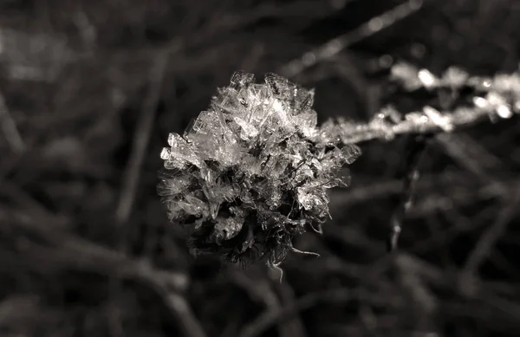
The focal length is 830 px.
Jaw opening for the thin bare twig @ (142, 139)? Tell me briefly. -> Something like 0.2 cm.
